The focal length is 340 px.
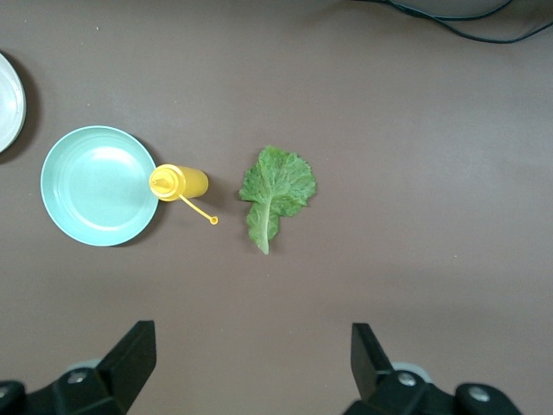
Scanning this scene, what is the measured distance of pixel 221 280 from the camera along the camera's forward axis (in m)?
0.58

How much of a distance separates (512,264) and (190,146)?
593mm

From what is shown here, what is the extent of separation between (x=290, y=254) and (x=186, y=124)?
0.935 ft

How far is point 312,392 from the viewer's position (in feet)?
1.97

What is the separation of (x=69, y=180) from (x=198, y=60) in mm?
297

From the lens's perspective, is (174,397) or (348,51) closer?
(348,51)

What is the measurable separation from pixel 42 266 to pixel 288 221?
44.2 cm

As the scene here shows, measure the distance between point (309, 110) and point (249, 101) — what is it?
0.10 m

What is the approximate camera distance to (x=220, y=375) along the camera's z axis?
23.61 inches

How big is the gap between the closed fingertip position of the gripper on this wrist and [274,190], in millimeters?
396

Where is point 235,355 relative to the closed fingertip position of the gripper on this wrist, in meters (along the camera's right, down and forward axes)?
(-0.067, 0.203, 0.432)

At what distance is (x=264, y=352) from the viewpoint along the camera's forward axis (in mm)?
595

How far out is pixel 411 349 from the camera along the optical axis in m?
0.59

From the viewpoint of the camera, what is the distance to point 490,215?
57.0 cm

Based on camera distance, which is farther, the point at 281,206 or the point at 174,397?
the point at 174,397

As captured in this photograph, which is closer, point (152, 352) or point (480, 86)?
point (152, 352)

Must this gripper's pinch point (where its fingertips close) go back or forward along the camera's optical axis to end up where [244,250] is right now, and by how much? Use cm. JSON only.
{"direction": "forward", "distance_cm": 41.7}

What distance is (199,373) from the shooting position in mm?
600

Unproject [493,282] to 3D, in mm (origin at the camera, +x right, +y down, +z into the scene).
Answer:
(376, 128, 579)

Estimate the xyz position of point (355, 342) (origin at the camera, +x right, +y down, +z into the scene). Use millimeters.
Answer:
(32, 56, 141)

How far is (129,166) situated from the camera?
1.849ft

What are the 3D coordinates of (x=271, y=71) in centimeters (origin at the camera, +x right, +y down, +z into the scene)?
(-1.2, -23.0, 55.6)

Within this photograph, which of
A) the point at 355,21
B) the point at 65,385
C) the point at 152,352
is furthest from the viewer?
the point at 355,21

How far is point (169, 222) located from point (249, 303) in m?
0.20

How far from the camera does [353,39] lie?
0.55 meters

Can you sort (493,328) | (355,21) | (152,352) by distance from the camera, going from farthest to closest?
(493,328) > (355,21) > (152,352)

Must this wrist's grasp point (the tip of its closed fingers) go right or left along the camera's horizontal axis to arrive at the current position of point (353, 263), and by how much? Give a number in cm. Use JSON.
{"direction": "right", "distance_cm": 14.1}
